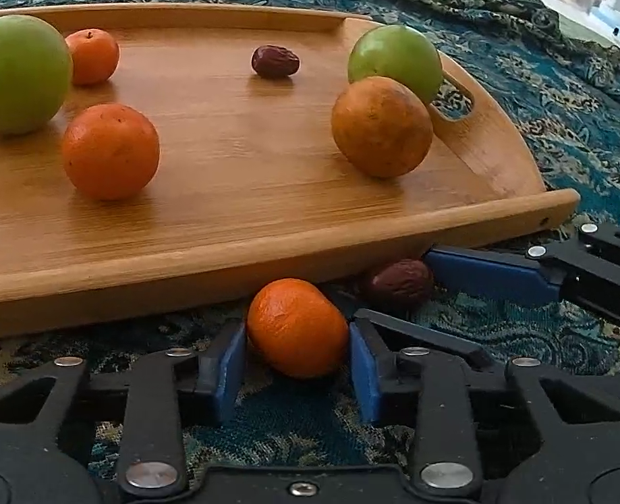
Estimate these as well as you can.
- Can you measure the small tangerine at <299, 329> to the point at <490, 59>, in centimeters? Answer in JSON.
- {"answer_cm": 43.8}
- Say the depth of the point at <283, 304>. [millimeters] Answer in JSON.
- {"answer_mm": 145}
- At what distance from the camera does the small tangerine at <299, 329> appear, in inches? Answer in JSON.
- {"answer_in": 5.6}
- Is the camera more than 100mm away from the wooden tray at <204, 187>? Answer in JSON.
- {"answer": true}
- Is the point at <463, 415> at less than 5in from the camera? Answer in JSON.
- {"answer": true}
